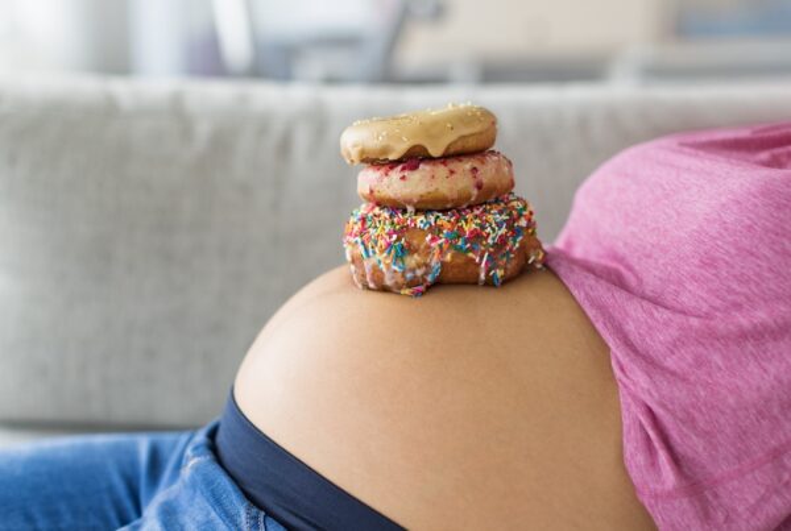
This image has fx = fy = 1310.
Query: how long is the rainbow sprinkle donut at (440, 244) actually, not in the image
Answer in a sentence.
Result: The overall length of the rainbow sprinkle donut at (440, 244) works out to 98 millimetres.
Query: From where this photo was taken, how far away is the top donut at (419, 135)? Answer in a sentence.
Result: The top donut at (419, 135) has a depth from the camera of 661 millimetres.
